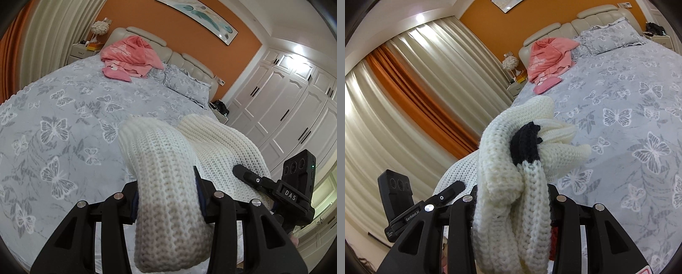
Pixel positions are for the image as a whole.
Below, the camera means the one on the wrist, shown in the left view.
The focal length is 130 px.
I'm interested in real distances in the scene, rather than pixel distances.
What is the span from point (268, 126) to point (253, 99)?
0.633 metres

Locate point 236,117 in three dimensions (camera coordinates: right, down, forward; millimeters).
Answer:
(1267, -359, 2135)

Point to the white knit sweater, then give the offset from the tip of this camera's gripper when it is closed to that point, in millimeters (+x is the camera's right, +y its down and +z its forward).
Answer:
(168, 168), offset (1, -11, -34)

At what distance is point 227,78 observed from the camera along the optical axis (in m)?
2.103

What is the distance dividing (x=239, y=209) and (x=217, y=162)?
9.8 centimetres

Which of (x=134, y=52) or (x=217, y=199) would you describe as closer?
(x=217, y=199)

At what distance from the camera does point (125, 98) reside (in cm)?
73.1

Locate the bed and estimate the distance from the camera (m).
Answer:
(63, 118), 0.368 m

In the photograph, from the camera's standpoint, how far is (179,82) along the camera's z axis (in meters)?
1.431

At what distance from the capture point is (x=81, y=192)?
25.9 centimetres

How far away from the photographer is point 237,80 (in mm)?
2141

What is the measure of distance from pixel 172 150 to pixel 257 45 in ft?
9.737

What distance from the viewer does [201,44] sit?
5.378 ft

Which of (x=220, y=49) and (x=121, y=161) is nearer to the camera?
(x=121, y=161)

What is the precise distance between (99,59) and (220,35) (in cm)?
189.9

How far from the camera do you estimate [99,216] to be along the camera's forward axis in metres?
0.063

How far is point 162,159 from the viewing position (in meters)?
0.103

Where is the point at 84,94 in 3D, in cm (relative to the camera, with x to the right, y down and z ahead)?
(-42.1, -21.5, 53.3)
